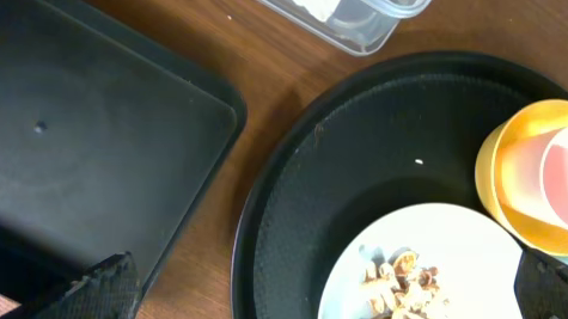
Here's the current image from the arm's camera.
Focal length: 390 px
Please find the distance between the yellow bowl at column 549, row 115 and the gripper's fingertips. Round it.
about 27 cm
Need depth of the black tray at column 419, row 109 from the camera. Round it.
about 33 cm
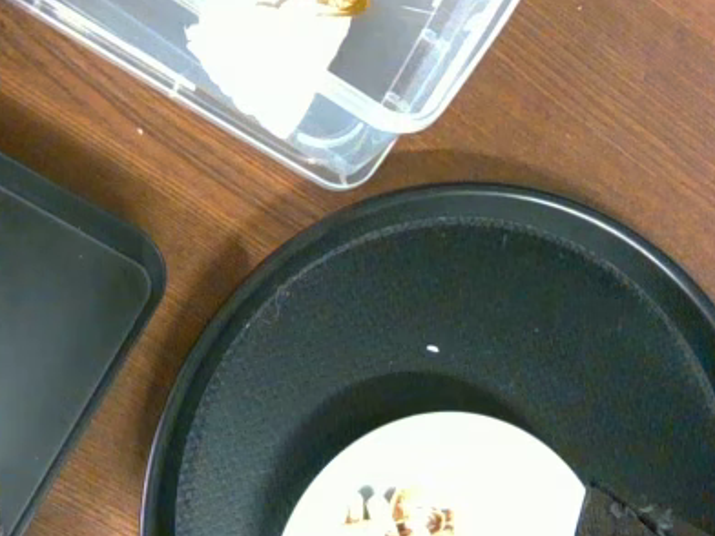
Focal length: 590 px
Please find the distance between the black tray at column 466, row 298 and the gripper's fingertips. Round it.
about 27 cm
